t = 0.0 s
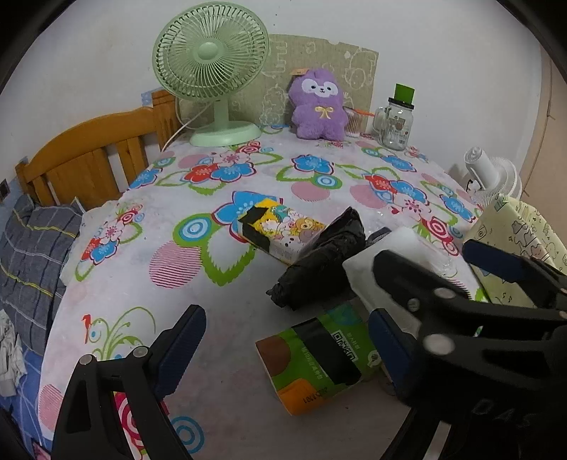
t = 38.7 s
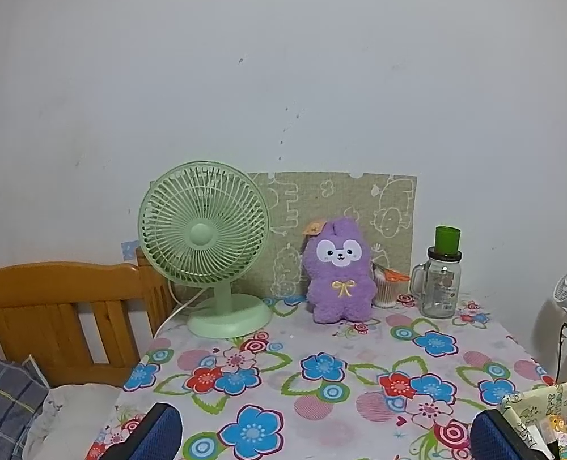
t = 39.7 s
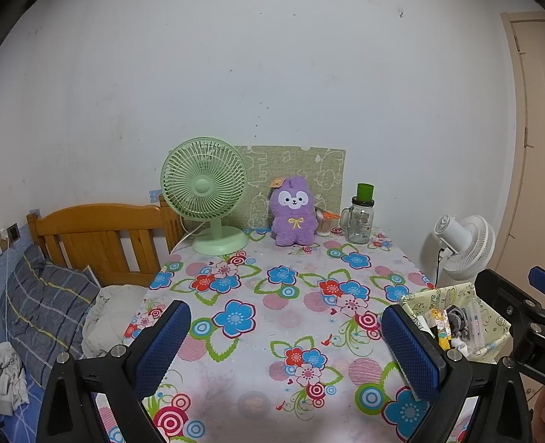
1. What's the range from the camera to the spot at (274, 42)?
Around 58.1cm
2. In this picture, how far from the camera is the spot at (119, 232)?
Around 77.1cm
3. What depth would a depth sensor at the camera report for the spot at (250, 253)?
Around 64.3cm
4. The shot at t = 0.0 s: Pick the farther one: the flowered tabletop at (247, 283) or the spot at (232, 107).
The spot at (232, 107)
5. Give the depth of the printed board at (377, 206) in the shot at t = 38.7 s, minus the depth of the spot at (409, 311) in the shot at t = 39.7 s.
48.2cm
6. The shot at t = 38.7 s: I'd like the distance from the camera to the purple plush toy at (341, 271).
Around 66.8cm
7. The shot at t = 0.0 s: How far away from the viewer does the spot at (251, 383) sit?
Around 12.4cm
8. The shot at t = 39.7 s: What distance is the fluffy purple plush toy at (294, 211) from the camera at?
Around 67.7cm
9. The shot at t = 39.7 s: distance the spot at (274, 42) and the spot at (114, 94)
Around 58.1cm
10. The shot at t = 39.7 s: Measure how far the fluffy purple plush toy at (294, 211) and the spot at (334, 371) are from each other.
Around 46.6cm
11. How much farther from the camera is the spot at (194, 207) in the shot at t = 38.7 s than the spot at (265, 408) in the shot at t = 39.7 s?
29.2cm
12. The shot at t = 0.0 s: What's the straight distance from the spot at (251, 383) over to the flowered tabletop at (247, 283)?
Around 8.4cm
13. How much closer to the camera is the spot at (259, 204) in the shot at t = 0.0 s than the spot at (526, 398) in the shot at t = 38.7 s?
4.5cm
